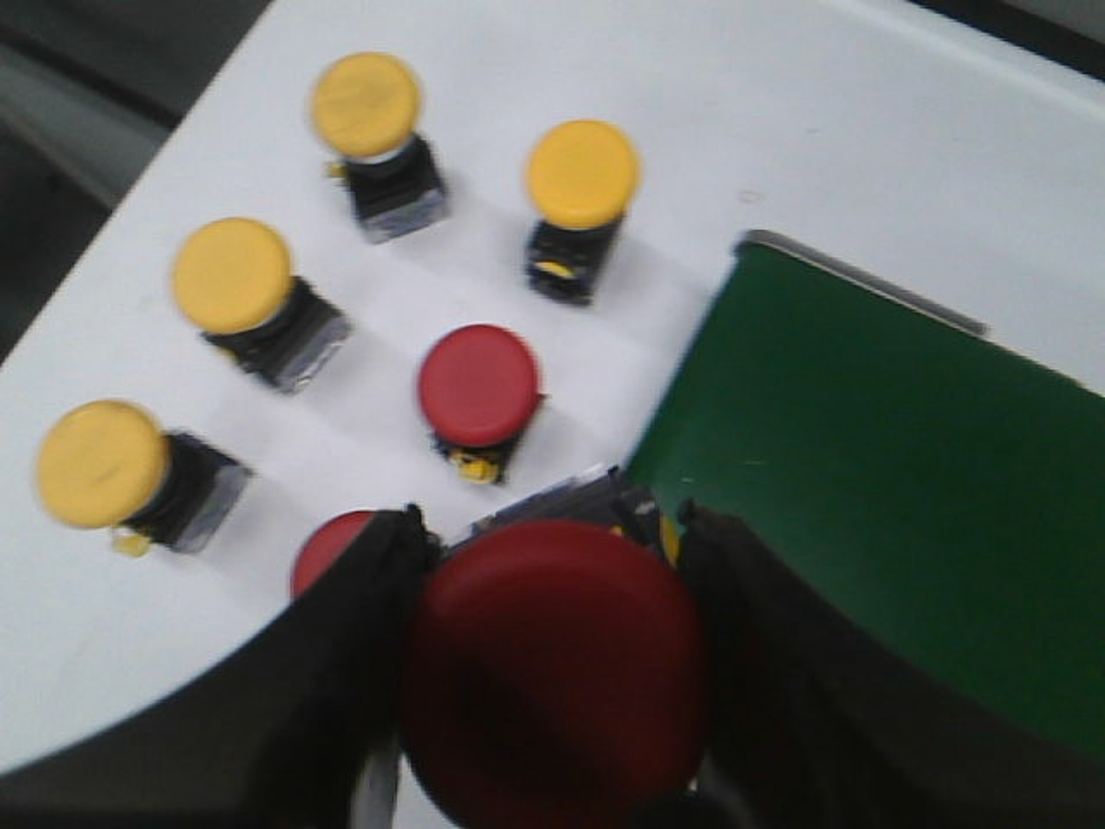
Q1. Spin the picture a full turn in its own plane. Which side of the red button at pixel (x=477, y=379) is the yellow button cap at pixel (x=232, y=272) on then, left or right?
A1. Left

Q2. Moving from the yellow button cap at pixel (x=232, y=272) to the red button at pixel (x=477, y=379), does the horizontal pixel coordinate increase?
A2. Yes

